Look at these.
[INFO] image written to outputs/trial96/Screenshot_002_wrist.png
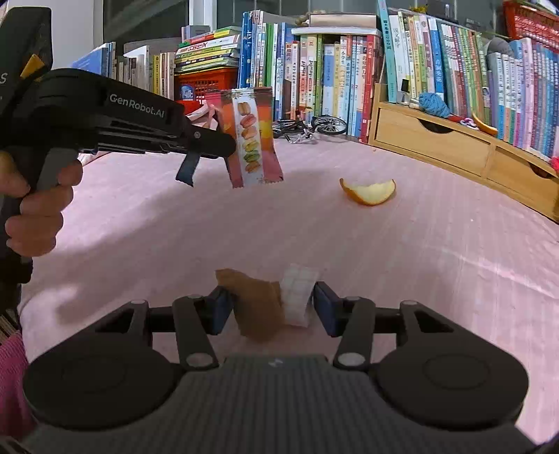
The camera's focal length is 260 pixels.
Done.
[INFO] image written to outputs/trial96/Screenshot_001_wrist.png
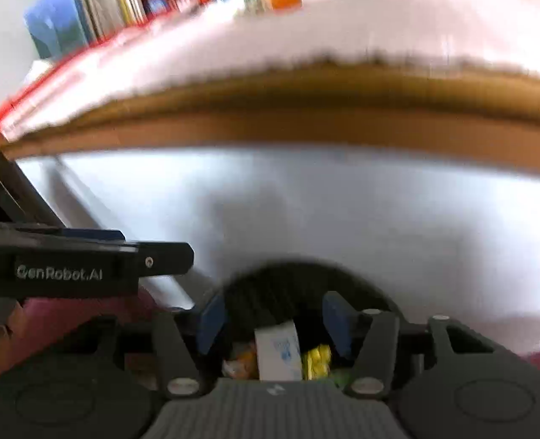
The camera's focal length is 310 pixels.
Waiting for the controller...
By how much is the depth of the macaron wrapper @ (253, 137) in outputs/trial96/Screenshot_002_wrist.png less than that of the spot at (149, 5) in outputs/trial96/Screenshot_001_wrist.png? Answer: 51.2 cm
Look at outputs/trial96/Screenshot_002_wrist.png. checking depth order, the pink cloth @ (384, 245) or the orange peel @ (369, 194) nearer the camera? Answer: the pink cloth
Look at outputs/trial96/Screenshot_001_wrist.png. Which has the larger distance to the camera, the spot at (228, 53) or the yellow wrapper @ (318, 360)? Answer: the yellow wrapper @ (318, 360)
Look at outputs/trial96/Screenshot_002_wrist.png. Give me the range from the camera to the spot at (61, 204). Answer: approx. 12.4 cm
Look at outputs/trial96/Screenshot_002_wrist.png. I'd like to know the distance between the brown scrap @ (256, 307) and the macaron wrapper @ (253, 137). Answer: approx. 14.0 cm
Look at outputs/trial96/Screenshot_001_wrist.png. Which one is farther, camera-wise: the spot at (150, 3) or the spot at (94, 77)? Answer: the spot at (150, 3)
